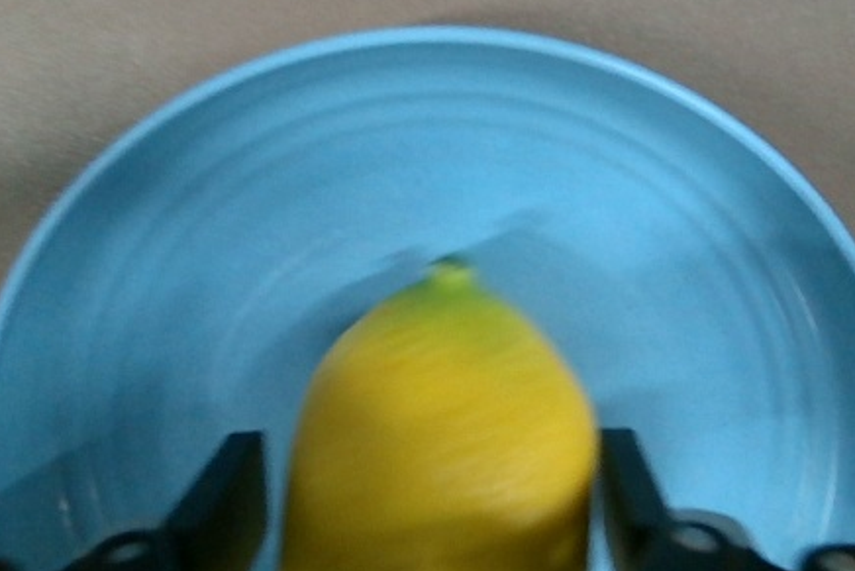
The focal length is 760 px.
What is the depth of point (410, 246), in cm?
16.2
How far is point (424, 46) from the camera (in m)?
0.142
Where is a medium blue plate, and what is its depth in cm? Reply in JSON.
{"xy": [226, 234], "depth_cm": 15.6}
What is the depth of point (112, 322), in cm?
15.4
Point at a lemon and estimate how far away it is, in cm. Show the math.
Position in the image: (438, 460)
Edges: (293, 448), (594, 472)
Size in the image = √((594 - 293)² + (472 - 448)²) = 302 px
True size ≈ 5.5 cm
Depth = focal length · true size / size in the image = 760 · 5.5 / 302 = 13.8 cm
